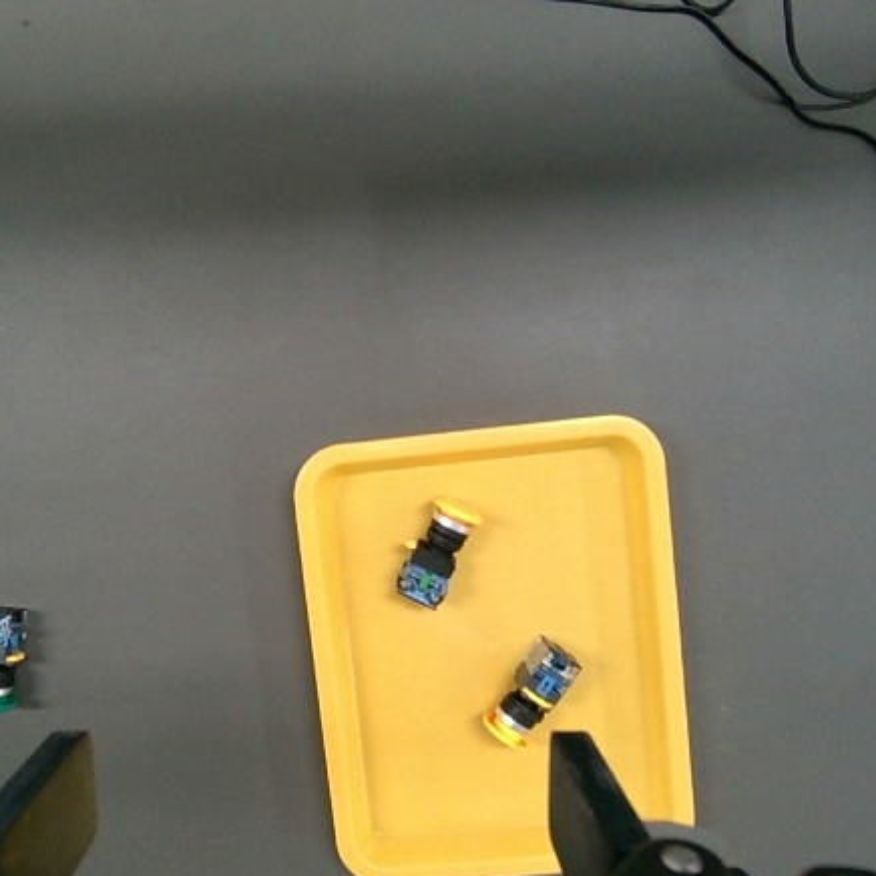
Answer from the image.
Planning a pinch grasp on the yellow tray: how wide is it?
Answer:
26.6 cm
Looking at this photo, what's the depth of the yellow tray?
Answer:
57.9 cm
